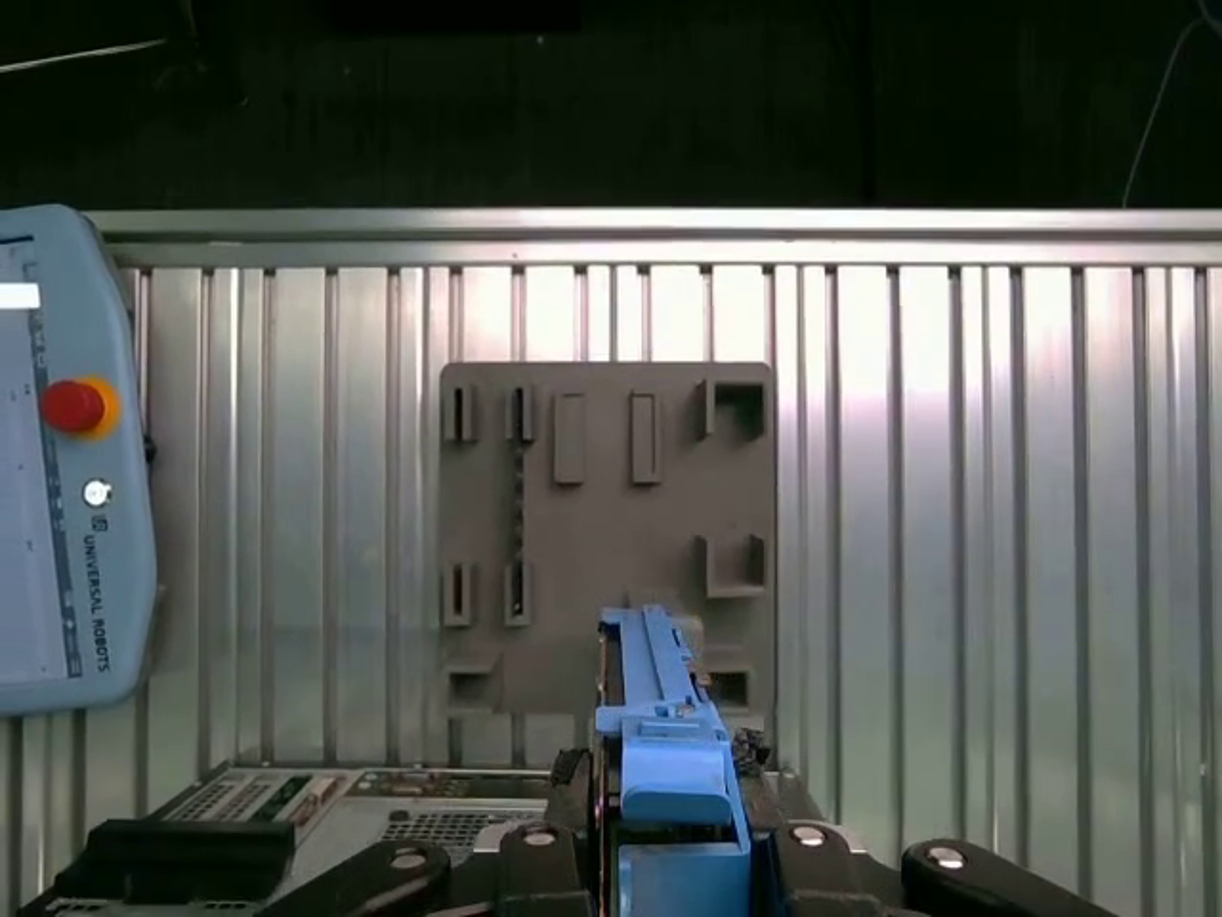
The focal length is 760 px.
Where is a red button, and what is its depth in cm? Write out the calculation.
Location: (73, 409)
Edge pixels: (72, 381), (72, 432)
Size in the image = 432 − 381 = 51 px
True size ≈ 2.9 cm
Depth = focal length × true size ÷ size in the image = 760 × 2.9 ÷ 51 = 43.2 cm
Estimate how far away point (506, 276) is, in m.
0.47
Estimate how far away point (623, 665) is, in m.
0.20
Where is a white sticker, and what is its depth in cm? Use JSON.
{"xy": [20, 297], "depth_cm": 43.5}
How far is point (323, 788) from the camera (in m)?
0.43
